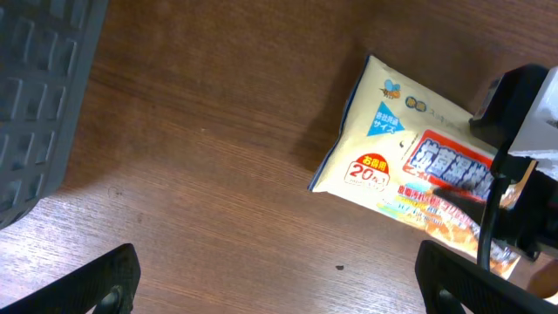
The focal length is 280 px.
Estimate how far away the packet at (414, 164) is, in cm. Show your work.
Actual size ≈ 11.9 cm
Edges: (393, 217), (442, 98)
Size in the image = √((442 − 393)² + (217 − 98)²) = 129 px
Distance from the camera = focal length × actual size / size in the image = 280 × 11.9 / 129 = 25.8 cm
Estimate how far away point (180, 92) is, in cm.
27.2
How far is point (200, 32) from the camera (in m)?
0.267
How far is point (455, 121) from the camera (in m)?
0.252
